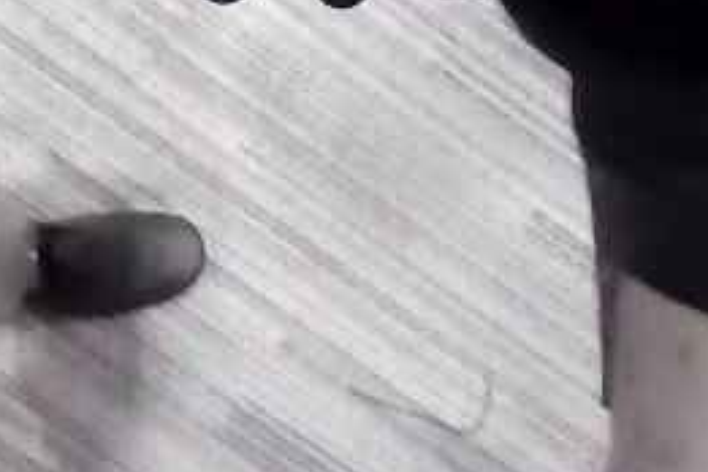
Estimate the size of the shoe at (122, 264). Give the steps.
Real span: about 10.8 cm
Opposite edges: (39, 264), (204, 264)
Apparent span = 204 - 39 = 165 px
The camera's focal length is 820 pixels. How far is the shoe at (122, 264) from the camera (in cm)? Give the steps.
Depth = focal length * real span / apparent span = 820 * 10.8 / 165 = 53.7 cm
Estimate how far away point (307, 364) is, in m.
0.591
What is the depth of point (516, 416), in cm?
61.6
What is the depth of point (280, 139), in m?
0.627
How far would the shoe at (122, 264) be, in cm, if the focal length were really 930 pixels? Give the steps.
Depth = focal length * real span / apparent span = 930 * 10.8 / 165 = 60.9 cm
